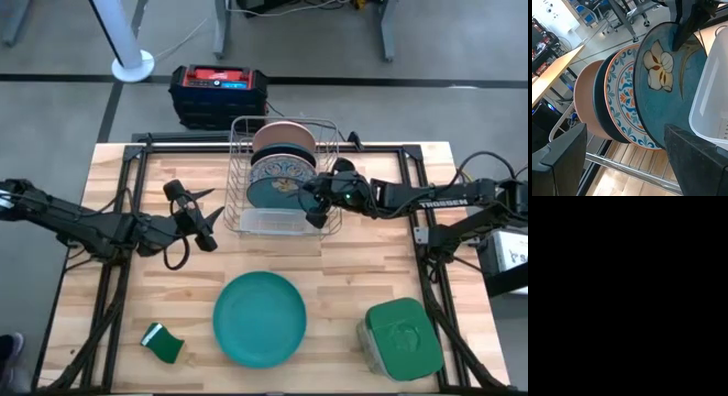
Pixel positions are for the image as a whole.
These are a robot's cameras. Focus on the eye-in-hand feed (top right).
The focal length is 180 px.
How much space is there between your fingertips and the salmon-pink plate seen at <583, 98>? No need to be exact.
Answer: 28 cm
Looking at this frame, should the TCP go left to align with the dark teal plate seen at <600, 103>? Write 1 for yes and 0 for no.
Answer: 1
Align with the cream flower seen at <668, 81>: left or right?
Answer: right
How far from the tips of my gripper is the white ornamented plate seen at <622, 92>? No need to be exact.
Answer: 20 cm
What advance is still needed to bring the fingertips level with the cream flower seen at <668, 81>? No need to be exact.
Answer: 18 cm
